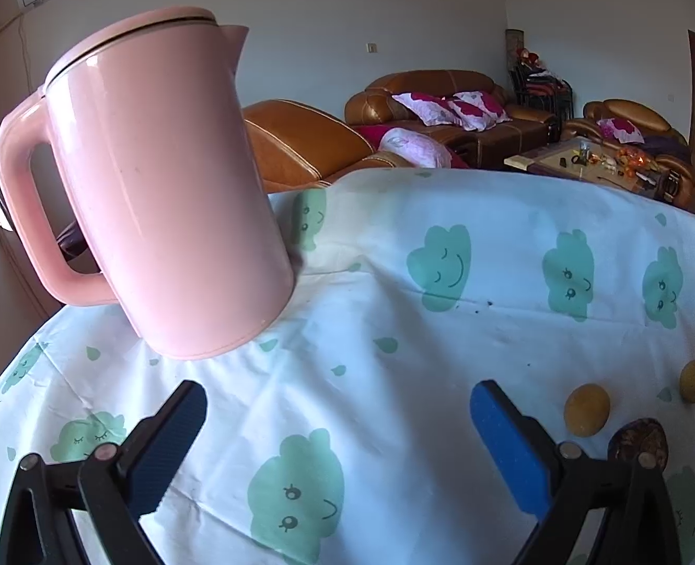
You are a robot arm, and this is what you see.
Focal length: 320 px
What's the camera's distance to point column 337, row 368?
Looks like 17.2 cm.
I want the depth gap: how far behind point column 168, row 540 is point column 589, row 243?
Something like 8.3 cm.
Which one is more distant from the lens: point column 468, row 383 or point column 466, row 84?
Point column 466, row 84 is deeper.
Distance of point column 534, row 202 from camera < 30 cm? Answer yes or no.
Yes.
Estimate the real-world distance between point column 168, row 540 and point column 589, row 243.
That's roughly 31.1 cm.
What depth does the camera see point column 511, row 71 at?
Close to 294.5 cm.
